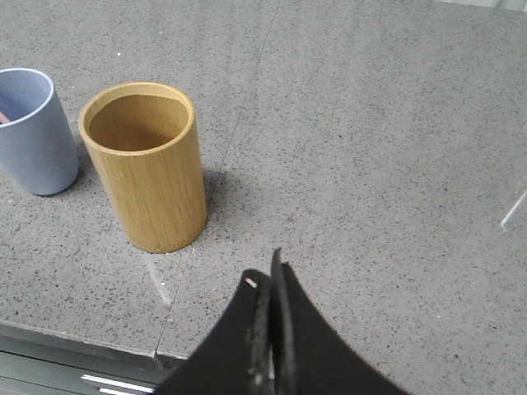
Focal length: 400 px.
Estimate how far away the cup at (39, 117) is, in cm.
38.0
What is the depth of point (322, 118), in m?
0.49
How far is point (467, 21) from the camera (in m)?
0.64
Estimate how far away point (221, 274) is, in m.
0.36
